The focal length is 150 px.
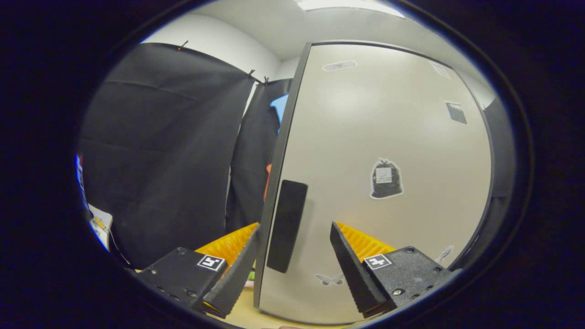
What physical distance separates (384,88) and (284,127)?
0.557 feet

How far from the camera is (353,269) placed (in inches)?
2.74

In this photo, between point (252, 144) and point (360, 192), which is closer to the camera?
point (360, 192)

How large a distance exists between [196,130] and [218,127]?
0.462 feet

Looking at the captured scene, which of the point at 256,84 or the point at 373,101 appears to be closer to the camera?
the point at 373,101

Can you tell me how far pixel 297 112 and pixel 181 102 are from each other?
0.967m

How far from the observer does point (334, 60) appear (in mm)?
195

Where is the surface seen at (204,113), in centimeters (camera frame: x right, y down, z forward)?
(-54.2, -37.8, 70.5)

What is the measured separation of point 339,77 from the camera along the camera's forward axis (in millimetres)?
184

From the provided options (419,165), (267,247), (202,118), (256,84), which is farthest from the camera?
(256,84)

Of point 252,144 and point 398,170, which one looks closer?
point 398,170

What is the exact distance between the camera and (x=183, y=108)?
25.88 inches

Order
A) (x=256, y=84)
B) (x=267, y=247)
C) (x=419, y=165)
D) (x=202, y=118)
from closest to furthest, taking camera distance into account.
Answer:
1. (x=419, y=165)
2. (x=267, y=247)
3. (x=202, y=118)
4. (x=256, y=84)

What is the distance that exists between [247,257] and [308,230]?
0.097m

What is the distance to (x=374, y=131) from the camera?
0.156 m

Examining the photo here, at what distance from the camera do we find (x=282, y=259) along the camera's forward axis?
0.493 feet

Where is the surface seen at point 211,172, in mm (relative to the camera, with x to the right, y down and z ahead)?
(-474, 26, 743)

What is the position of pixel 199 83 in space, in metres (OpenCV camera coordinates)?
(-0.640, -0.654, 0.670)

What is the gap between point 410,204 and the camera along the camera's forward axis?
4.94 inches

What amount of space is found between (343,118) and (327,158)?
0.213 feet

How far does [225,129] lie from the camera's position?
0.807m

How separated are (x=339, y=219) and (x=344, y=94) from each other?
0.631 ft

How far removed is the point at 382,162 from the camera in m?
0.148
